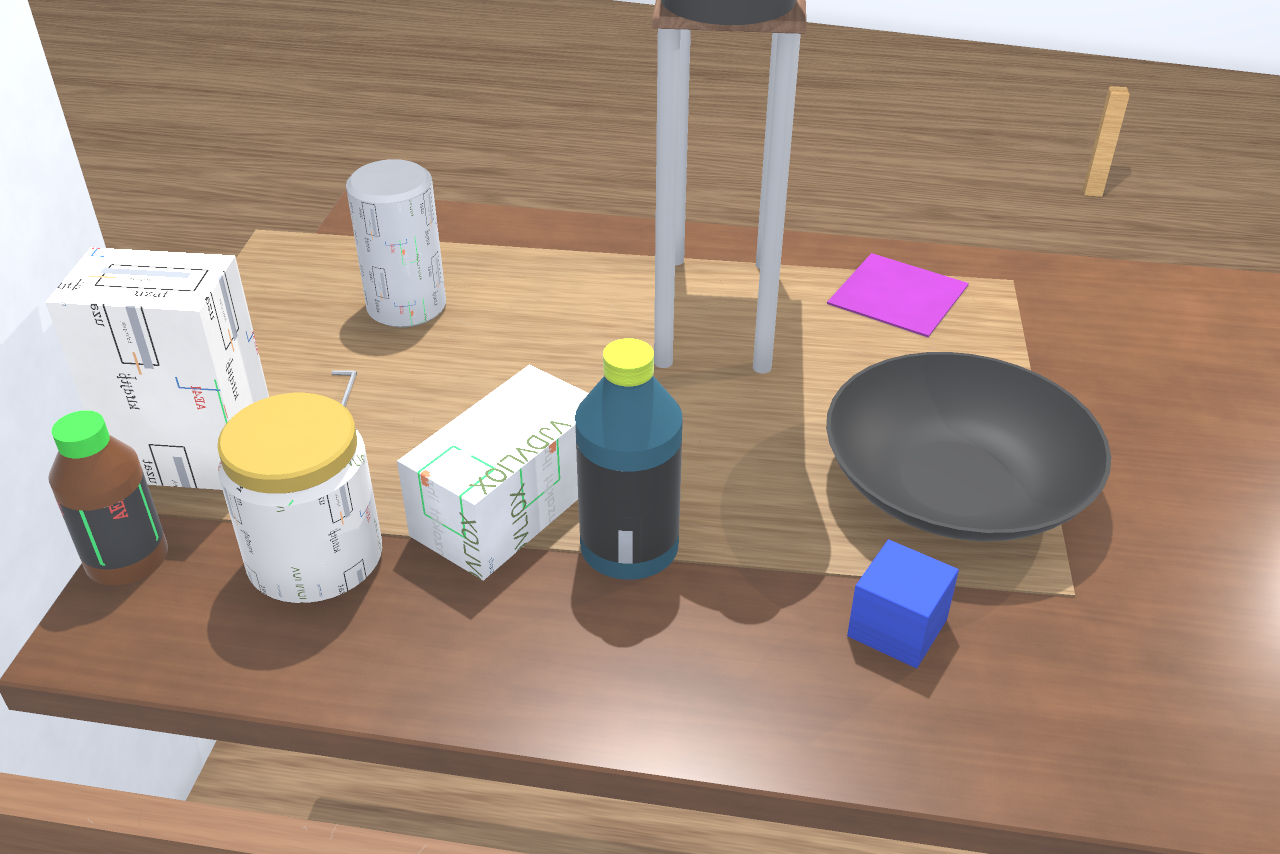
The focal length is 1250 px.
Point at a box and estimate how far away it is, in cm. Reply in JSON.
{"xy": [160, 354], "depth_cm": 79.9}
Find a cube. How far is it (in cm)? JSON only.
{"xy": [902, 603], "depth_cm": 73.3}
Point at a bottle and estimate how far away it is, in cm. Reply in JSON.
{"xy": [105, 501], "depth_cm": 76.3}
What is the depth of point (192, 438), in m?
0.844
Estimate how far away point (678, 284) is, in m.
1.074
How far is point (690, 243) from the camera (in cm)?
112.9
